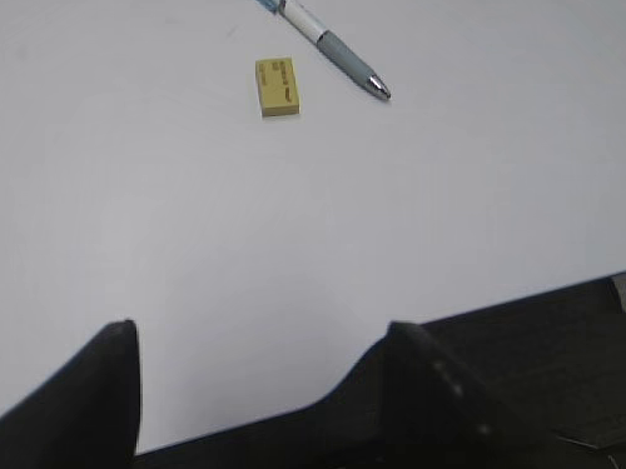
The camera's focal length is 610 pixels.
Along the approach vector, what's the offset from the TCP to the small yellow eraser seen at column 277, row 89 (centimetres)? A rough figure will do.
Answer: approximately 25 cm
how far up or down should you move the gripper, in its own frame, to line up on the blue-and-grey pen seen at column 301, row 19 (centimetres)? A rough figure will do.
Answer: up by 4 cm
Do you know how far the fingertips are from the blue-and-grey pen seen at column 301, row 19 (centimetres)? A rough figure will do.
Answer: approximately 29 cm
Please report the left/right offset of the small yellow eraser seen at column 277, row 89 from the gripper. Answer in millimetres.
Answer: right by 14 mm
